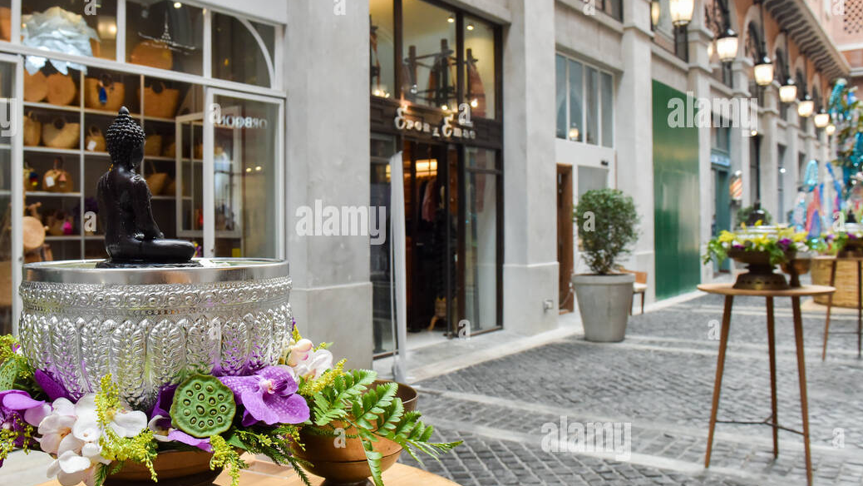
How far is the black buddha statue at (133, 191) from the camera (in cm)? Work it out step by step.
Edge pixels: (119, 110), (187, 263)
True size: about 33.9 cm
Size in pixels = sqrt((187 - 119)^2 + (263 - 110)^2) = 167 px
Focal length: about 700 px
Depth = focal length * true size / size in pixels = 700 * 33.9 / 167 = 142.1 cm
